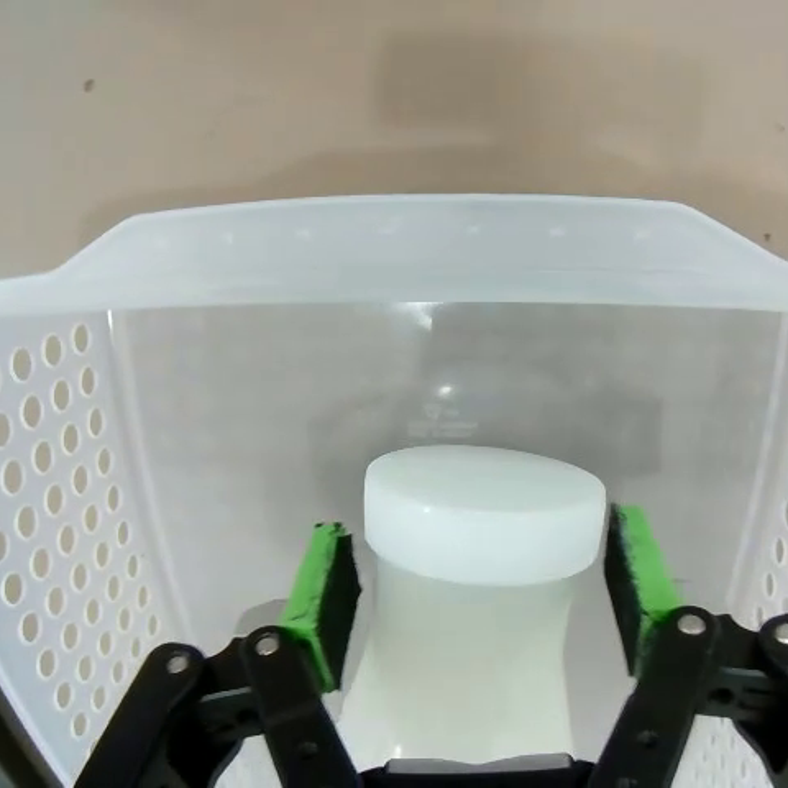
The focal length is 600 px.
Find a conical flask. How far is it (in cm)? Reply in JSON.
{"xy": [473, 511], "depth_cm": 11.3}
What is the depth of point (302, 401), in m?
0.153
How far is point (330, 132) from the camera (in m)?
0.129
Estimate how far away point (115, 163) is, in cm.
13.0
